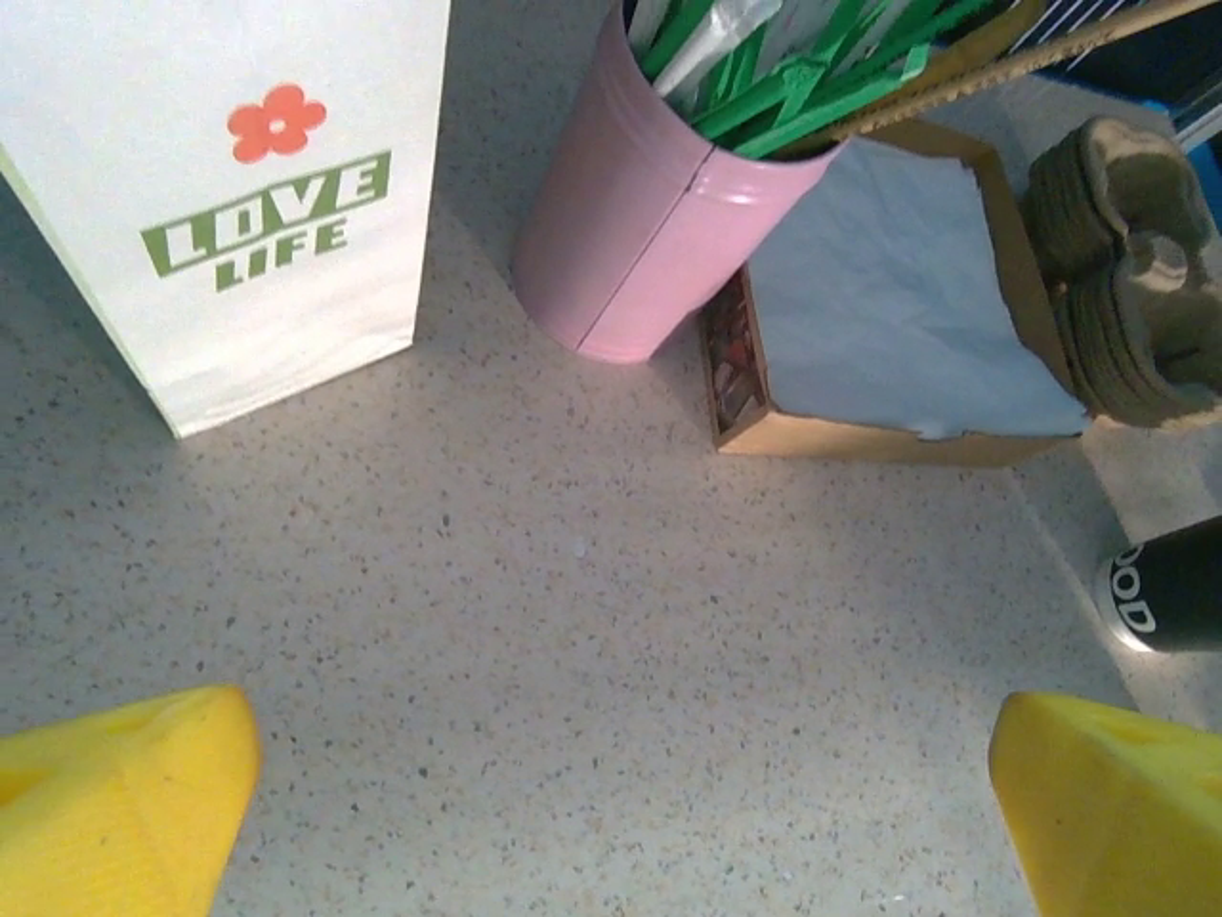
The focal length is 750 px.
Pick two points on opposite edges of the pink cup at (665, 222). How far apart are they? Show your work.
Actual size ≈ 9.3 cm
Endpoints: (556, 149), (735, 269)
Size in the image = √((735 - 556)² + (269 - 149)²) = 216 px
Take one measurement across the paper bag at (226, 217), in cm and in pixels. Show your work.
Actual size ≈ 12.0 cm
Endpoints: (35, 217), (426, 217)
Size in the image = 426 - 35 = 391 px
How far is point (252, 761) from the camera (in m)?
0.096
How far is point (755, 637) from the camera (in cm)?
37.0
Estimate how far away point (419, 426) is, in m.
0.346
